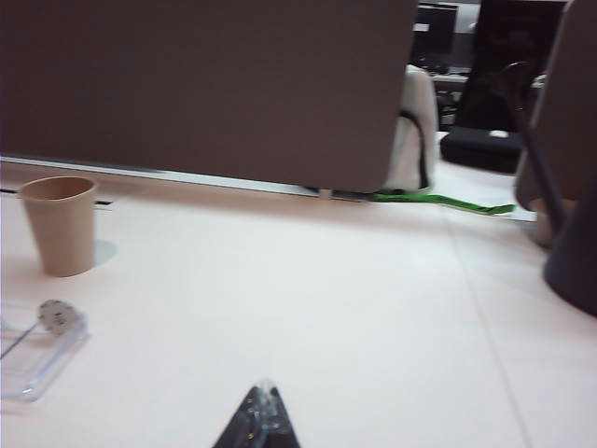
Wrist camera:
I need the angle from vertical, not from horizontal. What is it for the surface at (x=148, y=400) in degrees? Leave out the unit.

90

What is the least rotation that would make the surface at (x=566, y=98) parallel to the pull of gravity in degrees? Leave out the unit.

2

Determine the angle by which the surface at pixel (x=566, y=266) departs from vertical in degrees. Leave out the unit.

9

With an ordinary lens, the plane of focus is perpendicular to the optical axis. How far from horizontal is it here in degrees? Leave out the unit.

66

